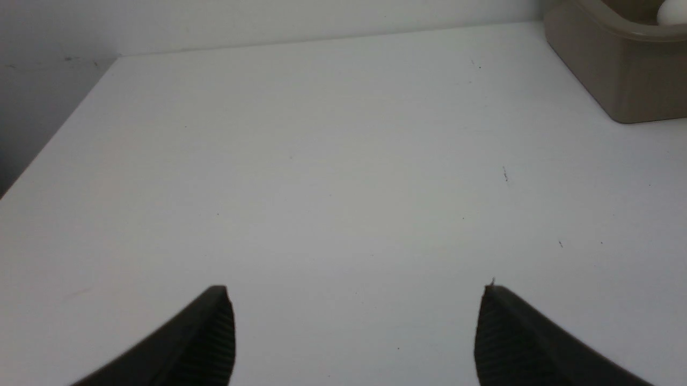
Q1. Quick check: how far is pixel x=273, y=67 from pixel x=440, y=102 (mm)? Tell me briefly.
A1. Approximately 186 mm.

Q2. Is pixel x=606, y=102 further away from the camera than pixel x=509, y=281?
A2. Yes.

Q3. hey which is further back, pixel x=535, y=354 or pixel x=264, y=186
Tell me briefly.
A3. Pixel x=264, y=186 is further away.

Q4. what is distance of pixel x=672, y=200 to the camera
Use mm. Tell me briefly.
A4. 313 mm from the camera.

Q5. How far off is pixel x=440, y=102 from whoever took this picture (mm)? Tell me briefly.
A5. 427 mm from the camera.

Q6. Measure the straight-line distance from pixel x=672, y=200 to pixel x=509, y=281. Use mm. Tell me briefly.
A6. Best guess: 131 mm.

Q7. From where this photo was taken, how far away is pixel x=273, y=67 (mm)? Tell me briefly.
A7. Around 508 mm.

